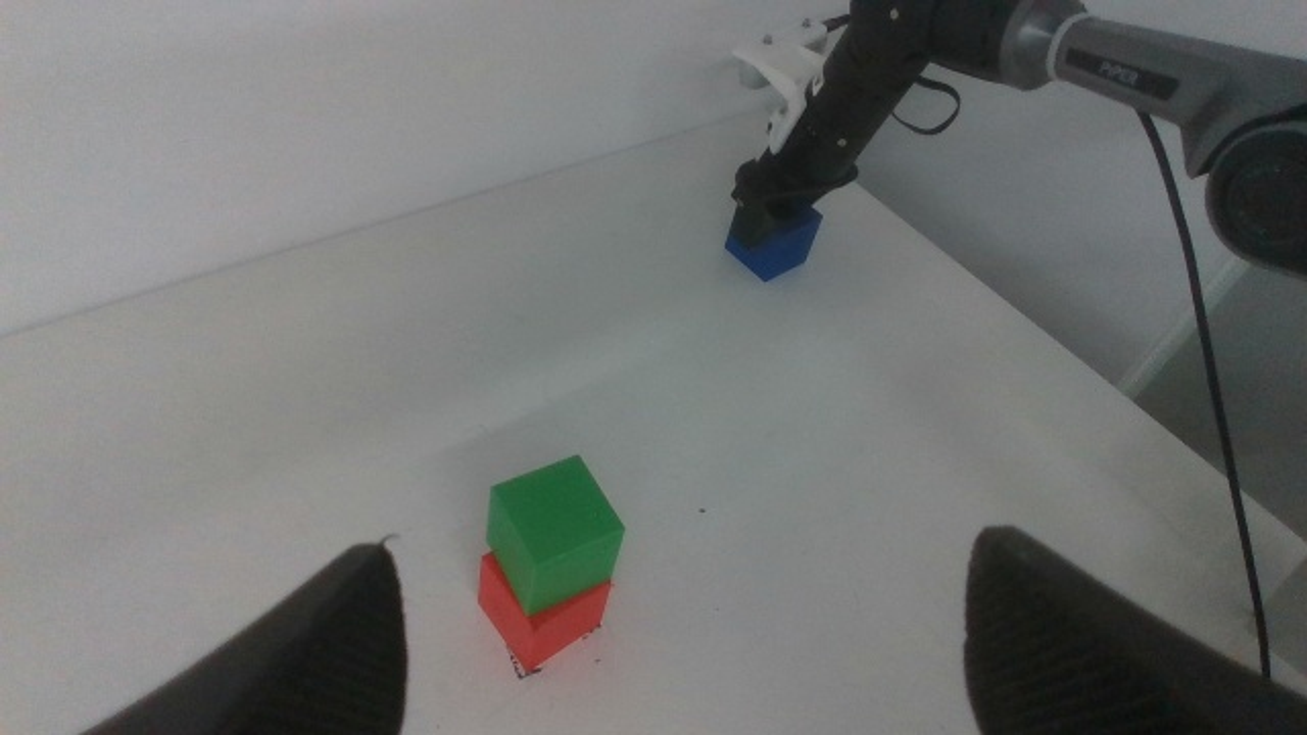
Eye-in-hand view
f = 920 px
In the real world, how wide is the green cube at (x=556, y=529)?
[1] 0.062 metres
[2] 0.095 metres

[1]

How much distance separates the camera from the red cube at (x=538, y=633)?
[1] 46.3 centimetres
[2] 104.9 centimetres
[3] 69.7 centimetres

[1]

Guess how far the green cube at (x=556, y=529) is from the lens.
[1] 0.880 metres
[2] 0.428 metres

[2]

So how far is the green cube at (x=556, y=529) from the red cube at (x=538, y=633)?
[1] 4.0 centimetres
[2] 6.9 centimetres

[2]

